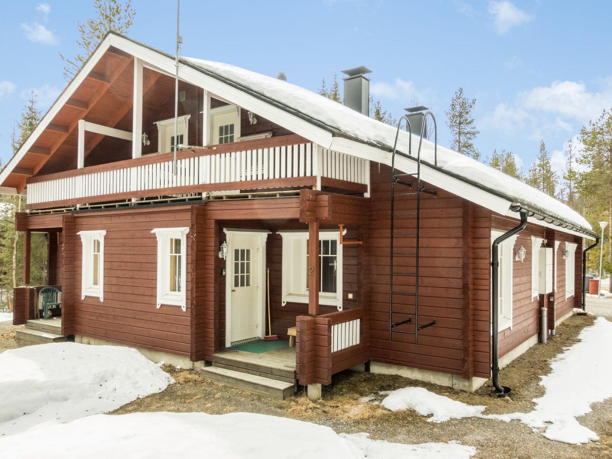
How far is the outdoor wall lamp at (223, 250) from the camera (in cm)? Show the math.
Endpoints: (225, 241), (221, 258)
True size ≈ 34.0 cm
Size in the image = √((225 − 221)² + (258 − 241)²) = 17 px
Focal length ≈ 440 px
Depth = focal length × true size / size in the image = 440 × 34.0 / 17 = 880.0 cm
